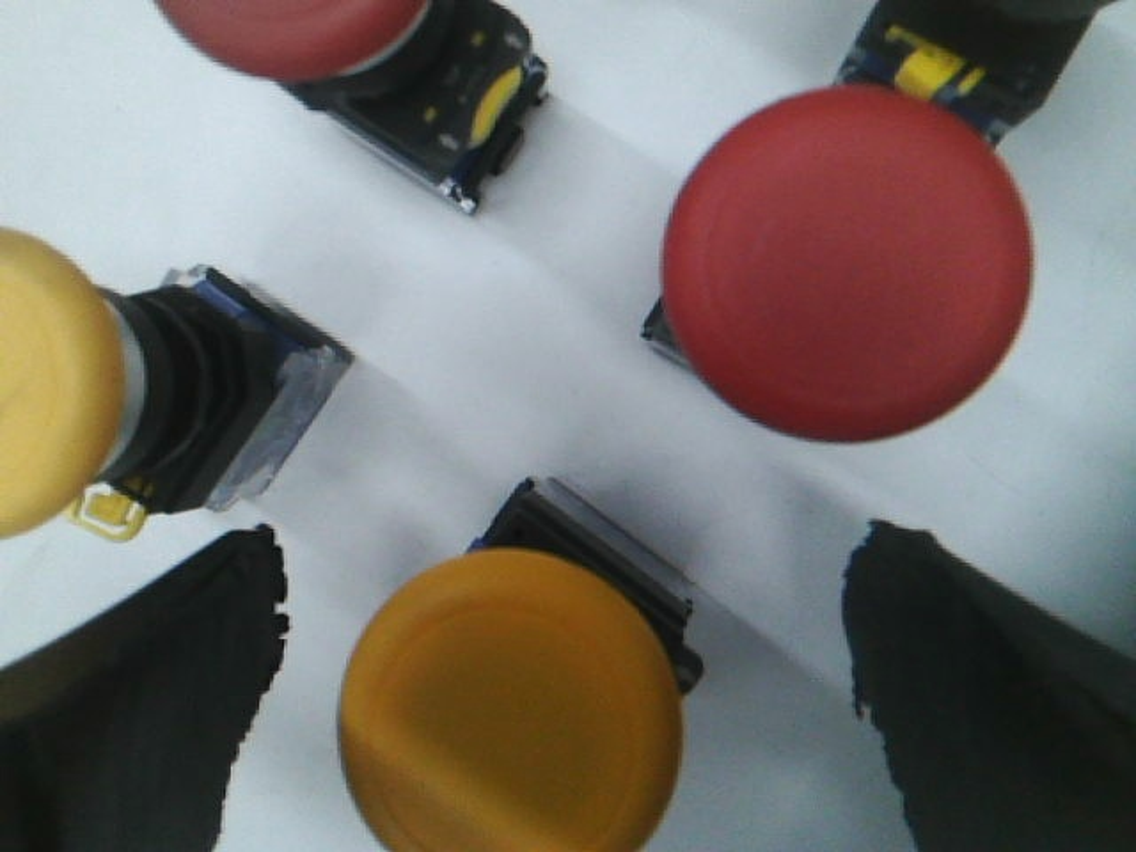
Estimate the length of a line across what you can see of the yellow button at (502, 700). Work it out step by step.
Physical size: about 3.8 cm
Edges: (341, 700), (678, 700)
Apparent size = 678 - 341 = 337 px
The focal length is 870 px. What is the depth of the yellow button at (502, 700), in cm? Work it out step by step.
Distance = focal length * physical size / apparent size = 870 * 3.8 / 337 = 9.8 cm
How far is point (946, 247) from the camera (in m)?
0.091
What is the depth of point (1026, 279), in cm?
9.2
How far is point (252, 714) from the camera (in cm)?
11.2
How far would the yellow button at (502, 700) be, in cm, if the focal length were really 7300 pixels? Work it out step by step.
Distance = focal length * physical size / apparent size = 7300 * 3.8 / 337 = 82.3 cm
